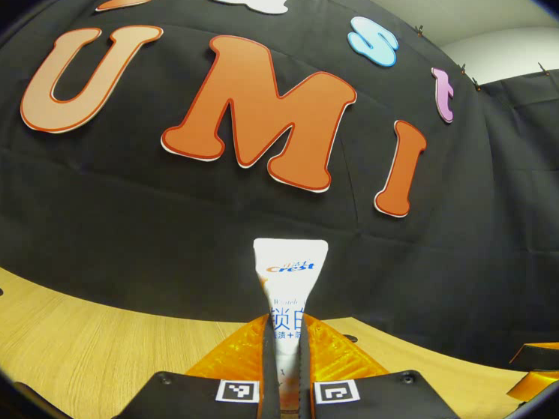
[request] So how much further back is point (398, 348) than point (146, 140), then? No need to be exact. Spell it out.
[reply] five inches
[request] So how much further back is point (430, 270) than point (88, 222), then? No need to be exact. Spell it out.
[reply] fourteen inches
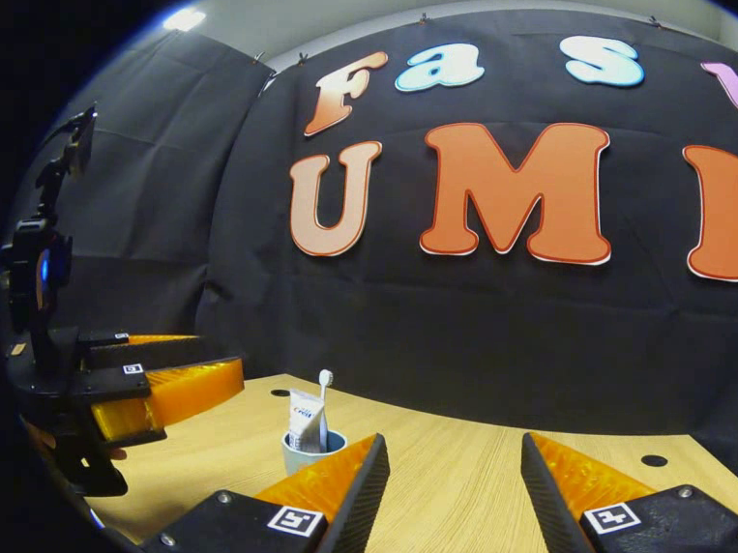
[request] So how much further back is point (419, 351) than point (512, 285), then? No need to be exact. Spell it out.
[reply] four inches
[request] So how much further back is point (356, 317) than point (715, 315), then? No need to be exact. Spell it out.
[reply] seventeen inches
